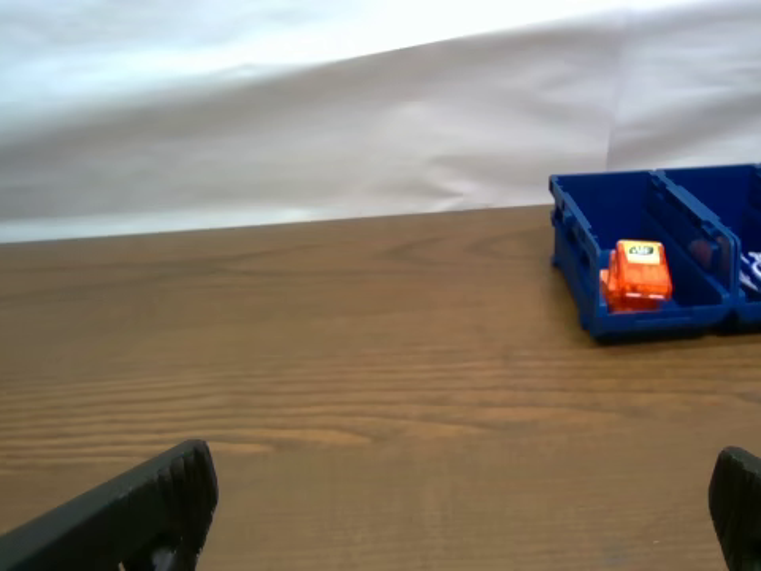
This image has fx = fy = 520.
The fingertips would come level with the orange candy after a forward move of 297 millimeters.
The z-distance from the camera to the tray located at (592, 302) is 381 millimeters.
I need to move sideways to line up with the orange candy, and the move is 124 millimeters right.
